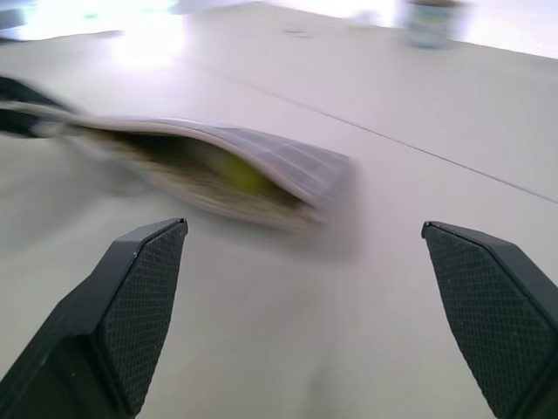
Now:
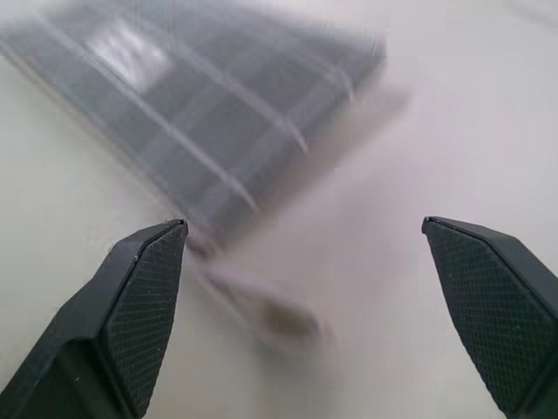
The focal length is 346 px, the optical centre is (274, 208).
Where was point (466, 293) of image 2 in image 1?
on the gripper
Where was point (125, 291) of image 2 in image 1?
on the gripper
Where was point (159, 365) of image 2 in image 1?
on the gripper
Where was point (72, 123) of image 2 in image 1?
hidden
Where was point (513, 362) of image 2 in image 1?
on the gripper
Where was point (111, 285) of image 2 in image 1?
on the gripper
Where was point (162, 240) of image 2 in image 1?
on the gripper
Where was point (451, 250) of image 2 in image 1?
on the gripper
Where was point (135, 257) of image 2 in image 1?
on the gripper
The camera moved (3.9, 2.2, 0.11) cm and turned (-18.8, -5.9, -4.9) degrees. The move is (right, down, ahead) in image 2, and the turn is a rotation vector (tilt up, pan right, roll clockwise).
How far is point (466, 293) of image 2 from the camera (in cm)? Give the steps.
In image 1: it moves with the camera, so can't triangulate
Depth by eye ≈ 8.0 cm
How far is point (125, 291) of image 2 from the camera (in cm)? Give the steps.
In image 1: it moves with the camera, so can't triangulate
Depth by eye ≈ 6.2 cm
